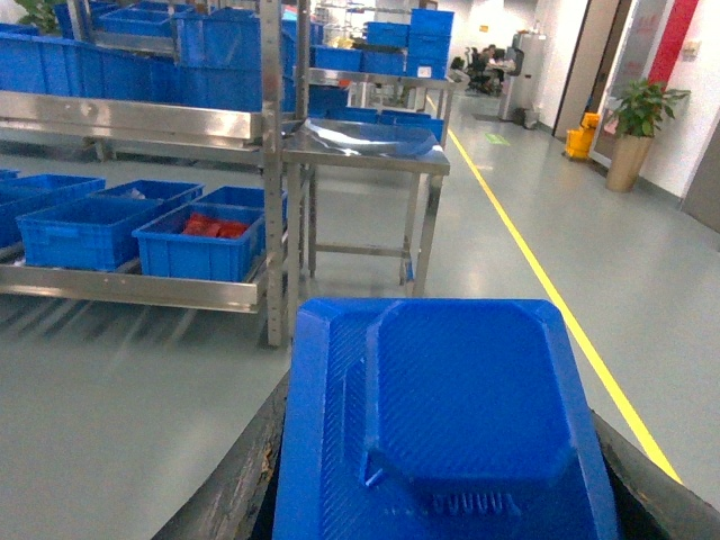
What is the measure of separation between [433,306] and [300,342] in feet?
0.073

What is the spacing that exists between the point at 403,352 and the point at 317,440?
1.9 centimetres

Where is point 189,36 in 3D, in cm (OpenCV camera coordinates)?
(-64.1, -86.8, 160.4)

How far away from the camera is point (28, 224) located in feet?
4.875

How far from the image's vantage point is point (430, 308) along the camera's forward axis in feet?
0.241

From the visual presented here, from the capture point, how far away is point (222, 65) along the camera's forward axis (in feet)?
5.347

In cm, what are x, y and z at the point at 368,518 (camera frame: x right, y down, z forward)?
(0.0, 3.3, 6.3)

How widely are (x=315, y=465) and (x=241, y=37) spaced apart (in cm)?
182.4

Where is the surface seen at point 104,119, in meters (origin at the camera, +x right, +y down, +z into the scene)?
(-0.730, -0.443, 1.240)

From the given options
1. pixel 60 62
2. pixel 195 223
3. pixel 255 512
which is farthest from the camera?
pixel 195 223

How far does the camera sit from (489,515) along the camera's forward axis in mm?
64

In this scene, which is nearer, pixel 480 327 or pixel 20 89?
pixel 480 327

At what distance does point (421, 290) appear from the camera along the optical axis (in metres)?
1.723

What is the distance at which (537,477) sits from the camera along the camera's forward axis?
0.061 m

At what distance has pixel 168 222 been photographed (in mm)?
1667

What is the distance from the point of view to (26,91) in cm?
127.3

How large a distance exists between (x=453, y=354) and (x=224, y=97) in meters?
1.827

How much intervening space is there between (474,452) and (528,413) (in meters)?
0.011

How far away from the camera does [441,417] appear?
66 mm

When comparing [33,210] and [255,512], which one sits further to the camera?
[33,210]

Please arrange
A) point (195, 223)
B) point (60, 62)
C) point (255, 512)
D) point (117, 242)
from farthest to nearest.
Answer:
point (195, 223) → point (117, 242) → point (60, 62) → point (255, 512)

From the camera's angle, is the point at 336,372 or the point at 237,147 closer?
the point at 336,372

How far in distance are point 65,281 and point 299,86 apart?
3.820 ft
